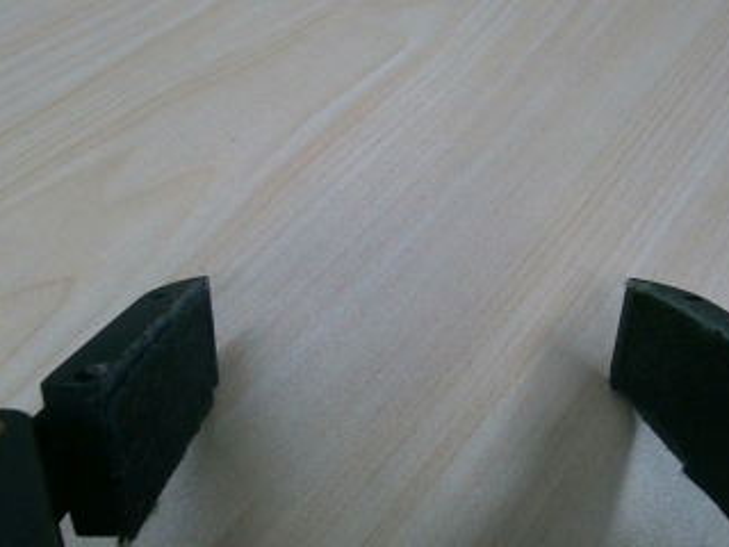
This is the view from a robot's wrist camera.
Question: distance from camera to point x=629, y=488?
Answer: Approx. 92 mm

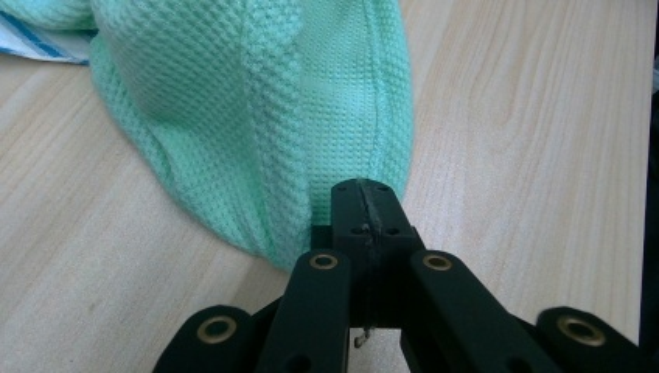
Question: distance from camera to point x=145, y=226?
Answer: Approx. 105 mm

